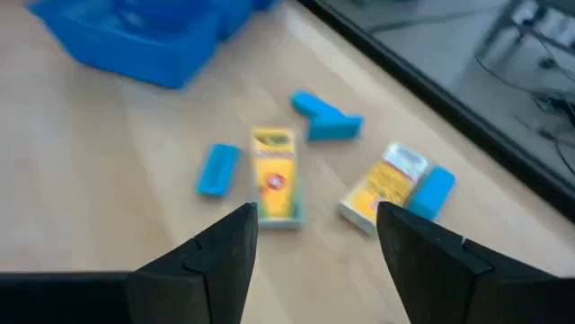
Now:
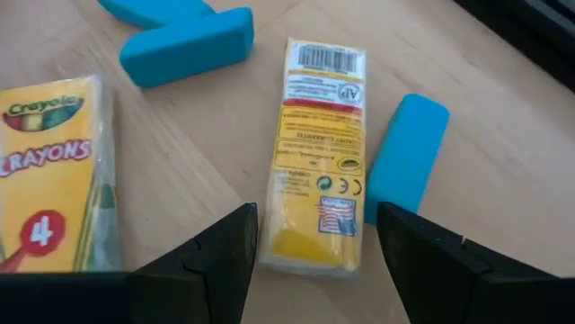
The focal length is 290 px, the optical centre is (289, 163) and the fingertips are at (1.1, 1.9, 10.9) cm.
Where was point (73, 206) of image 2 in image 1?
[287, 175]
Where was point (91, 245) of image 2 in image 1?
[295, 191]
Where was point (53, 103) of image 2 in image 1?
[276, 136]
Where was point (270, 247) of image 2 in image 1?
[348, 201]
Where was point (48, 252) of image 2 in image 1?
[279, 189]
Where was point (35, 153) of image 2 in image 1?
[270, 152]
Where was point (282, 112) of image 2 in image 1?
[375, 159]
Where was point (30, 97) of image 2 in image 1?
[267, 132]
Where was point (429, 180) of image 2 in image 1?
[443, 208]
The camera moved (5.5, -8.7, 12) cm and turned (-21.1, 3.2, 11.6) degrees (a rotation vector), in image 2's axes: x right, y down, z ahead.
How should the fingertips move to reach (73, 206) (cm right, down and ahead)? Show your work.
In image 1: (287, 175)
Lens distortion: small
Corrected for the turn = (287, 175) rotated by (21.1, -3.2, -11.6) degrees = (261, 67)
Disparity in x = 261 - 73 = 188 px
Pixels from centre = 261 - 289 = -28 px
Depth = (focal length × move right - pixels from centre × move ahead) / disparity = (290 × 5.5 - (-28) × 12) / 188 = (1595 - (-336)) / 188 = 1931 / 188 = 10.3 cm
Right of the camera = (x - centre x) × depth / focal length = (73 - 289) × 10.3 / 290 = -7.7 cm
Down from the camera = (y - centre y) × depth / focal length = (206 - 163) × 10.3 / 290 = 1.5 cm
From the fingertips = (right, down, depth) - fingertips = (-7.7, 1.5, 10.3) - (1.1, 1.9, 10.9) = (-8.8, -0.4, -0.6) cm
Between the fingers? no
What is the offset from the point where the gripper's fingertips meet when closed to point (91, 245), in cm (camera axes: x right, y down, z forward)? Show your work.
In image 1: (295, 191)
Lens distortion: small
Corrected for the turn = (295, 191) rotated by (21.1, -3.2, -11.6) degrees = (273, 83)
Disparity in x = 273 - 91 = 182 px
Pixels from centre = 273 - 289 = -16 px
Depth = (focal length × move right - pixels from centre × move ahead) / disparity = (290 × 5.5 - (-16) × 12) / 182 = (1595 - (-192)) / 182 = 1787 / 182 = 9.8 cm
Right of the camera = (x - centre x) × depth / focal length = (91 - 289) × 9.8 / 290 = -6.7 cm
Down from the camera = (y - centre y) × depth / focal length = (245 - 163) × 9.8 / 290 = 2.8 cm
From the fingertips = (right, down, depth) - fingertips = (-6.7, 2.8, 9.8) - (1.1, 1.9, 10.9) = (-7.8, 0.9, -1.1) cm
Between the fingers? no
